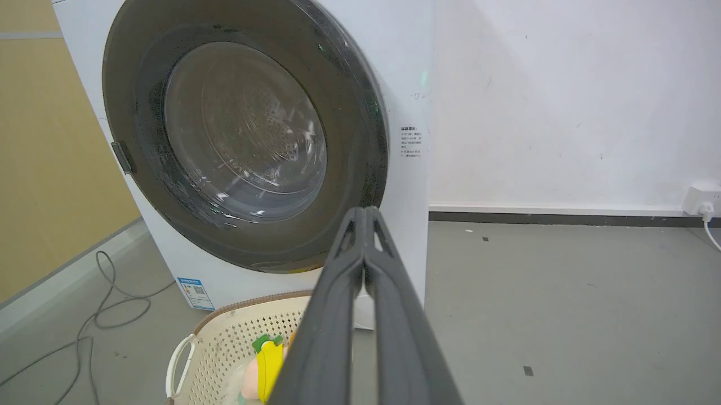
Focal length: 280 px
1. what depth is the point at (142, 203) at
Estimated at 57.8 cm.
2. what depth is the point at (609, 319) at
Estimated at 62.4 cm.
3. what depth is the point at (196, 335) at
Estimated at 51.7 cm.
4. what depth is the point at (387, 134) at
Estimated at 36.9 cm.
5. what depth is the point at (302, 173) at
Estimated at 53.0 cm.
6. what depth is the point at (147, 251) at
Estimated at 106.1 cm.
